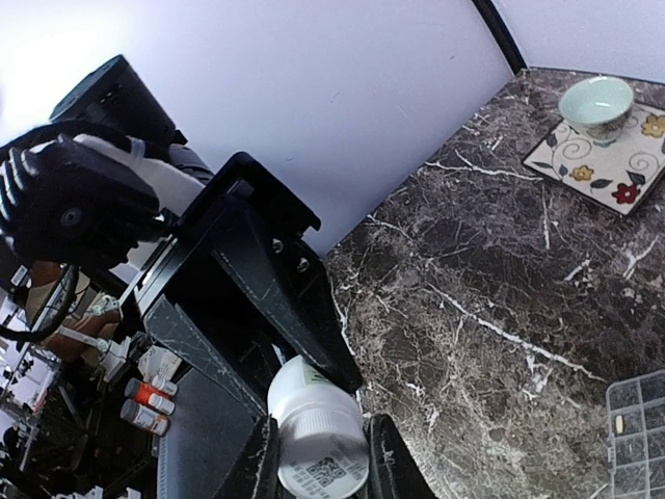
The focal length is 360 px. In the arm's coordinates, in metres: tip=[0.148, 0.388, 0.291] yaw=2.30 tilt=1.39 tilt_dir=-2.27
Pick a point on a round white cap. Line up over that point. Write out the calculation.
Round white cap: at (324, 456)
Spot straight below the gripper: (324, 431)
Error right in the image ≈ 0.005 m
Error up in the image ≈ -0.011 m
Image right, in the arm's axes = (cos(yaw), sin(yaw)) = (cos(2.30), sin(2.30)) = (-0.666, 0.746)
Image up, in the arm's axes = (-sin(yaw), cos(yaw)) = (-0.746, -0.666)
Move = error right × image right + error up × image up = 0.005 × (-0.666, 0.746) + (-0.011) × (-0.746, -0.666) = (0.005, 0.011) m
Goal = tip + move = (0.148, 0.388) + (0.005, 0.011) = (0.153, 0.399) m
Length of the move = √(0.005² + 0.011²) = 0.012 m
Lined up to begin with (within 0.02 m)? 0.012 < 0.02, so yes
